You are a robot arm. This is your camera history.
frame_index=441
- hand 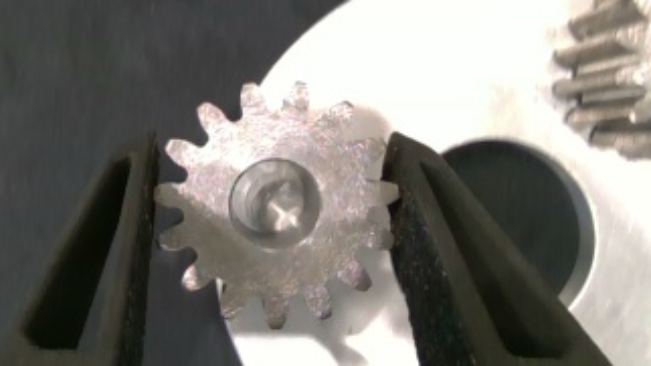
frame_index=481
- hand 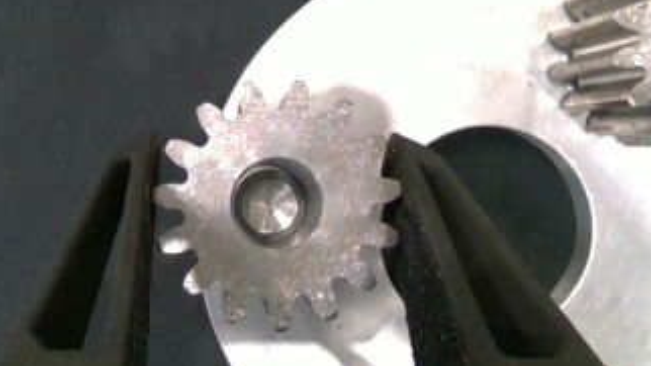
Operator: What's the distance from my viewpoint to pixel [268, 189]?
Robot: about 11.8 cm
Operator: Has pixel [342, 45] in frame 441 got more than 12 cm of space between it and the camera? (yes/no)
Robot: yes
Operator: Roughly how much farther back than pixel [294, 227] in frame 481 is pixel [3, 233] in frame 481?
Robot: about 4.1 cm
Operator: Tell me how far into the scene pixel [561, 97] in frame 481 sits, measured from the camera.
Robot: about 17.2 cm
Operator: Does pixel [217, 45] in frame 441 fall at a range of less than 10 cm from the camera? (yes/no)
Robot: no
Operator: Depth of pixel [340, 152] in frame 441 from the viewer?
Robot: about 11.2 cm
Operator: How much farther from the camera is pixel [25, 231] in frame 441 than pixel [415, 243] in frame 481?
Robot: 5.6 cm
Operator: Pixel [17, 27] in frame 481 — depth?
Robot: about 15.4 cm
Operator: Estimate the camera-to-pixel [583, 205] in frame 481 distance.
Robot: about 17.6 cm
